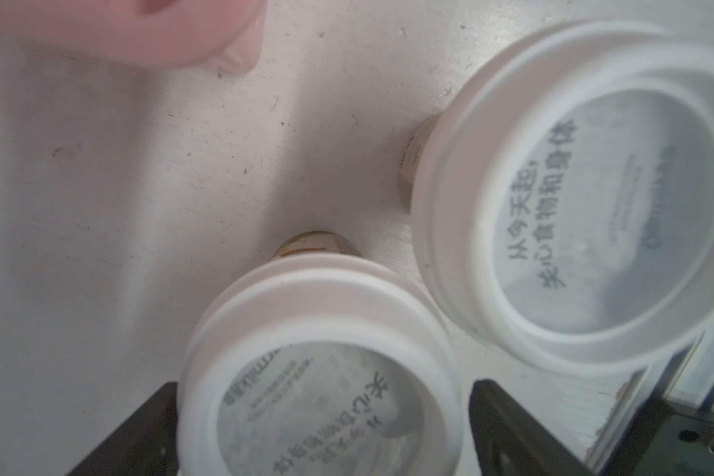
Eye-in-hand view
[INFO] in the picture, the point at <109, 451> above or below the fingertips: Below
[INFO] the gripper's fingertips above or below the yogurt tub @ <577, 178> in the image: Below
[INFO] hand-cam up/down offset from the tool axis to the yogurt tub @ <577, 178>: 61 millimeters up
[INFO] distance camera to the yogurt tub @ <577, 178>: 68 millimeters
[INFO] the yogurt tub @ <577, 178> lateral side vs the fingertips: Right
